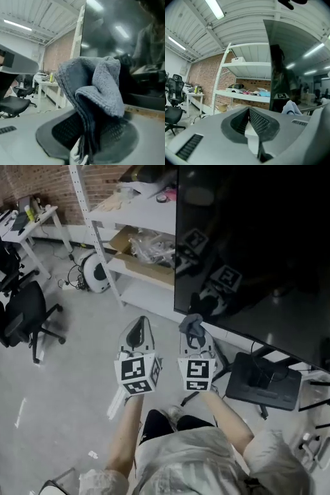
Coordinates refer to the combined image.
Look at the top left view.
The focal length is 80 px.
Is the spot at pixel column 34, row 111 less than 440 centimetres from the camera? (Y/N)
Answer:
Y.
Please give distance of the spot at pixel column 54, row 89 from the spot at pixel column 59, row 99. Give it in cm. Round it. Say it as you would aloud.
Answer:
Sixty centimetres.
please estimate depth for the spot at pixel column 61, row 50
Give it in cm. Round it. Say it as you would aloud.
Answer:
Two hundred sixty-eight centimetres.
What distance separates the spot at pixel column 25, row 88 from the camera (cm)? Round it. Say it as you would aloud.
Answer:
One hundred seventy-five centimetres.
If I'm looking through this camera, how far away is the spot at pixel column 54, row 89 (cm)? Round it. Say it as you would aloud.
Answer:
Two hundred sixty-eight centimetres.
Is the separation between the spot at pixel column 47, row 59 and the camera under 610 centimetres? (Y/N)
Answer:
Y.
